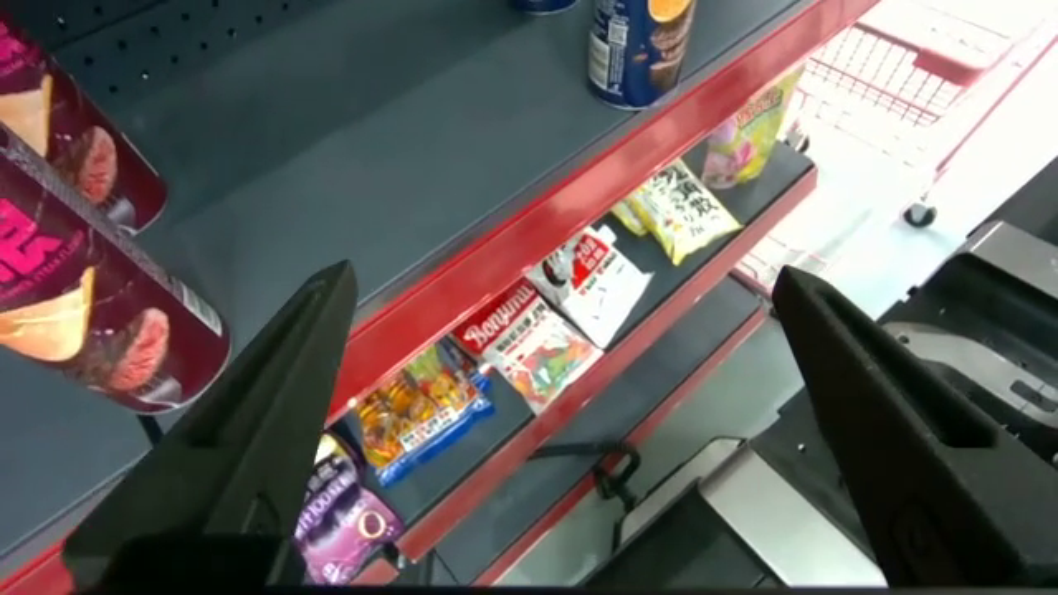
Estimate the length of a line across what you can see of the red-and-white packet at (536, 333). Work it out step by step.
Actual size ≈ 11.0 cm
Opposite edges: (500, 371), (556, 313)
Size in the image = √((556 − 500)² + (371 − 313)²) = 81 px
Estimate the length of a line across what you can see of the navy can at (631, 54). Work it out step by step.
Actual size ≈ 6.3 cm
Opposite edges: (589, 54), (685, 54)
Size in the image = 685 − 589 = 96 px
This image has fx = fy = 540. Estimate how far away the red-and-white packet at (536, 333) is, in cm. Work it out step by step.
Depth = focal length × actual size ÷ size in the image = 540 × 11.0 ÷ 81 = 73.3 cm
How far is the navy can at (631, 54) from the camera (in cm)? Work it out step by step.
Depth = focal length × actual size ÷ size in the image = 540 × 6.3 ÷ 96 = 35.4 cm
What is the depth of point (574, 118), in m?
0.38
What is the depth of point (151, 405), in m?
0.28
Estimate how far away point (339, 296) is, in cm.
11.8
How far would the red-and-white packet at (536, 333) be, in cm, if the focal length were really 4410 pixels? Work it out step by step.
Depth = focal length × actual size ÷ size in the image = 4410 × 11.0 ÷ 81 = 598.9 cm
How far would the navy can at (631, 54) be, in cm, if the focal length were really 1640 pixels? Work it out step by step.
Depth = focal length × actual size ÷ size in the image = 1640 × 6.3 ÷ 96 = 107.6 cm
